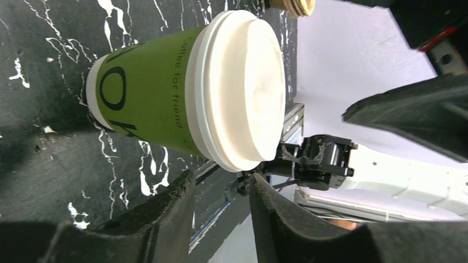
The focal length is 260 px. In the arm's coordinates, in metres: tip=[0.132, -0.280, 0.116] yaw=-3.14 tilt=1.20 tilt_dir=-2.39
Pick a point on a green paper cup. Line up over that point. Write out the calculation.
Green paper cup: at (177, 87)
Where the gripper would land: (100, 158)
Error right in the image ≈ -0.024 m (measured parallel to the ground, though from here the point appears right of the landing spot)
Error up in the image ≈ 0.050 m
Image right, in the arm's axes = (cos(yaw), sin(yaw)) = (cos(-3.14), sin(-3.14)) = (-1.000, -0.002)
Image up, in the arm's axes = (-sin(yaw), cos(yaw)) = (0.002, -1.000)
Move = error right × image right + error up × image up = -0.024 × (-1.000, -0.002) + 0.050 × (0.002, -1.000) = (0.024, -0.050) m
Goal = tip + move = (0.132, -0.280) + (0.024, -0.050) = (0.156, -0.330) m
Length of the move = √(0.024² + (-0.050)²) = 0.055 m
Lined up before the move (within 0.02 m)? 0.055 ≥ 0.02, so no
